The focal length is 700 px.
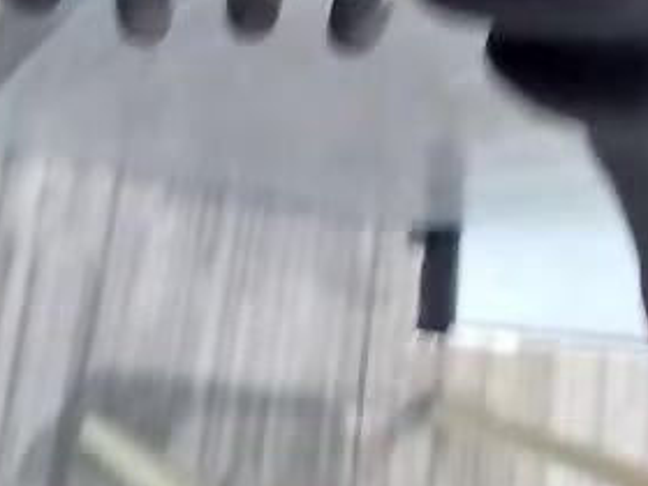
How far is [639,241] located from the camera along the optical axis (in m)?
0.141

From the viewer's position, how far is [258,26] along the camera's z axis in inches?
5.76

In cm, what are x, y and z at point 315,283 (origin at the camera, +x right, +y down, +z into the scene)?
(-1.0, 4.1, 74.6)

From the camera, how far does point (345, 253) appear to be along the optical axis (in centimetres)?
76.8

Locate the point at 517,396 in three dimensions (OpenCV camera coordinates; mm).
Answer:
(229, 180, 894)

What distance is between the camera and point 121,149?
568 millimetres

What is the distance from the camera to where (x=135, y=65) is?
0.396 meters

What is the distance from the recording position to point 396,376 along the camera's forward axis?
0.805 meters

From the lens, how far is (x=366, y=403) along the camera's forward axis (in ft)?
2.564

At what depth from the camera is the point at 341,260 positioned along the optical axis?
2.508 feet

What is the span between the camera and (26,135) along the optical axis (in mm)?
553
